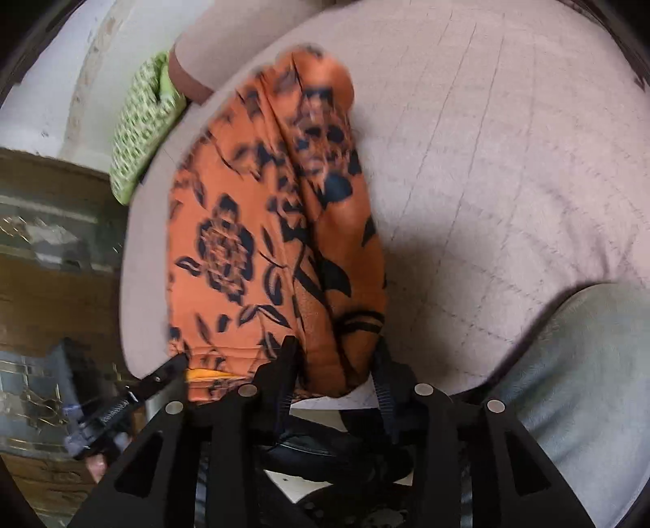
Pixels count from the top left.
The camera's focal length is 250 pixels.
Input: So how far away from us is the spot at [461, 210] in this picture (meters)? Round it.
Output: 0.14 metres
Input: The spot at [485, 245] closer than 0.057 metres to the lens? (yes/no)
Output: no
Input: how far away is the spot at [461, 210] from the spot at [346, 217]
Give it in meters. Round it.
Output: 0.08 metres
